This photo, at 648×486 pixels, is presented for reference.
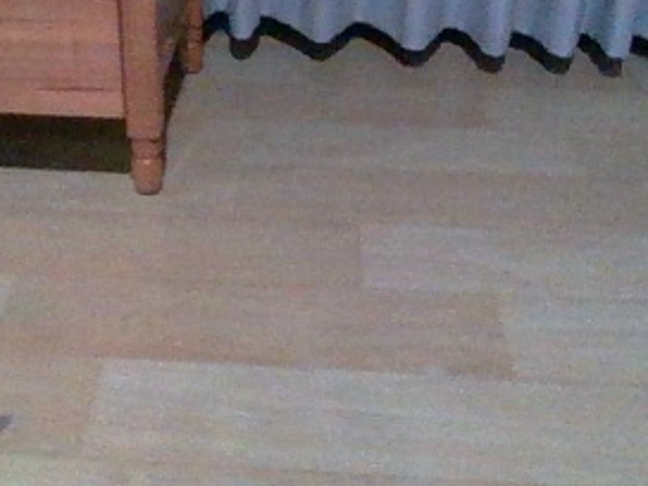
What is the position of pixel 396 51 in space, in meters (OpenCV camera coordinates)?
(0.107, -0.288, 1.421)

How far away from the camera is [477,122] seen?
1.30m

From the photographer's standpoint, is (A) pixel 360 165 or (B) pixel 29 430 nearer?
(B) pixel 29 430

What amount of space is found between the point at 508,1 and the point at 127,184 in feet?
1.65

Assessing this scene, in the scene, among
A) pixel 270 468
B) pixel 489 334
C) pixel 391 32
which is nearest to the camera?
pixel 270 468

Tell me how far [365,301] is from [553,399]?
0.21 m

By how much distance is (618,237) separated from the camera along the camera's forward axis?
1.11m

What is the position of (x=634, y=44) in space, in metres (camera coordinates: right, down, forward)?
(0.428, -0.277, 1.341)

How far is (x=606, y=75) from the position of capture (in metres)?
1.41

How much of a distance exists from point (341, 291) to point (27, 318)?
324mm

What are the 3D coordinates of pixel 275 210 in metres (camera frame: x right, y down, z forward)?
(-0.059, -0.039, 1.115)

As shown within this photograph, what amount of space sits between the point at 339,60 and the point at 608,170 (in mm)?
423

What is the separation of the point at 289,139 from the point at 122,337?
419 millimetres

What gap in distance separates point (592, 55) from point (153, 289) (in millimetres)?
729

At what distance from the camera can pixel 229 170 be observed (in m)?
1.18

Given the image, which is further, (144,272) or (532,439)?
(144,272)

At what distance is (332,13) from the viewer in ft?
3.80

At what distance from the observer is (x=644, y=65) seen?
142.3 cm

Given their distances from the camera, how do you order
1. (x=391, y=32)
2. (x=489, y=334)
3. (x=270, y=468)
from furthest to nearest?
(x=391, y=32)
(x=489, y=334)
(x=270, y=468)

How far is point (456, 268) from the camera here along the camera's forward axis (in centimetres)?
104.7

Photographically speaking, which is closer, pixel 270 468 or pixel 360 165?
pixel 270 468

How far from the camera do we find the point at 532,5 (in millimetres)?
1126

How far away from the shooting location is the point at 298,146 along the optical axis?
1.23 m
